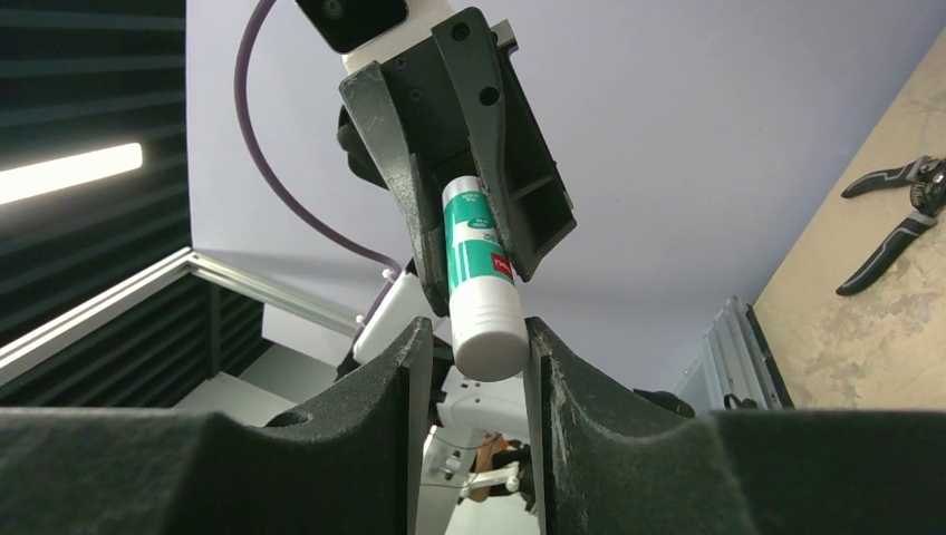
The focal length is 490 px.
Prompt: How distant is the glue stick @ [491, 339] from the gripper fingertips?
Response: That's about 3.1 cm.

